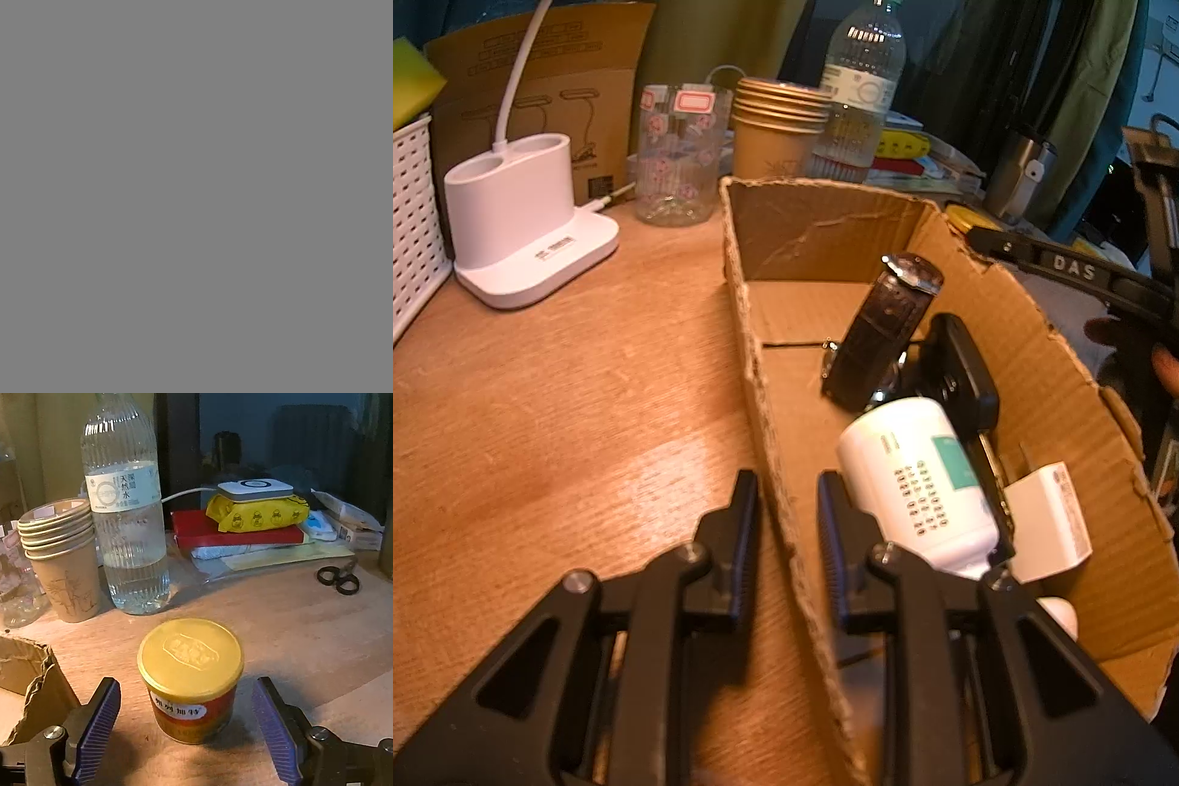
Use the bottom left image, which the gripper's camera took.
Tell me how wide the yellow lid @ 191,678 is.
I'd estimate 5.5 centimeters.
